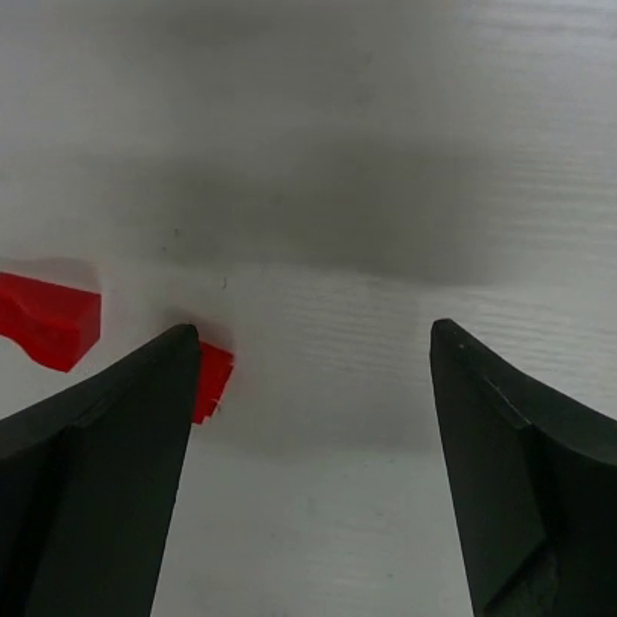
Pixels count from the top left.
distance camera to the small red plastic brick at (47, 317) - 0.17 metres
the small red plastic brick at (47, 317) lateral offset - left 0.07 metres
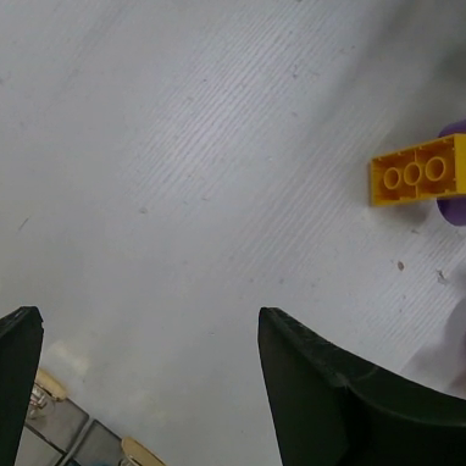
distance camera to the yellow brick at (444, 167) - 0.26 metres
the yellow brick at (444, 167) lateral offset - right 0.16 metres
